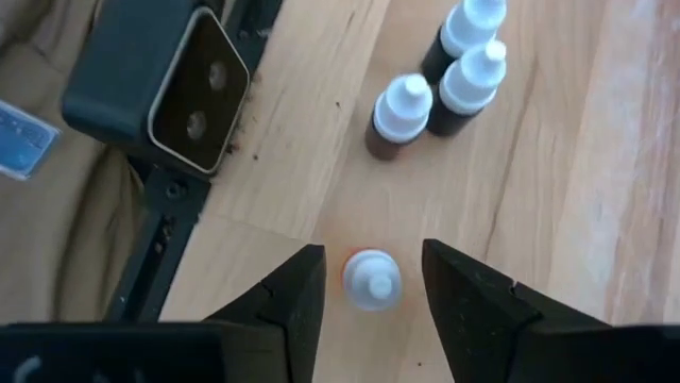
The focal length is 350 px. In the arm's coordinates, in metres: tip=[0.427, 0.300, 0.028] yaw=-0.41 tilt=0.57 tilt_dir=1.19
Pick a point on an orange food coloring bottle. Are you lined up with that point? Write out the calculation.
Orange food coloring bottle: at (370, 281)
Where the gripper would land: (375, 252)
Gap right in the image ≈ -0.003 m
Gap up in the image ≈ -0.009 m
Image right, in the arm's axes = (cos(yaw), sin(yaw)) = (cos(-0.41), sin(-0.41)) = (0.917, -0.399)
Image up, in the arm's axes = (-sin(yaw), cos(yaw)) = (0.399, 0.917)
Move = gap right × image right + gap up × image up = -0.003 × (0.917, -0.399) + (-0.009) × (0.399, 0.917) = (-0.006, -0.007) m
New position = tip + move = (0.427, 0.300) + (-0.006, -0.007) = (0.421, 0.293) m
Length of the move = √((-0.006)² + (-0.007)²) = 0.009 m
Lined up (within 0.02 m)? 0.009 < 0.02, so yes
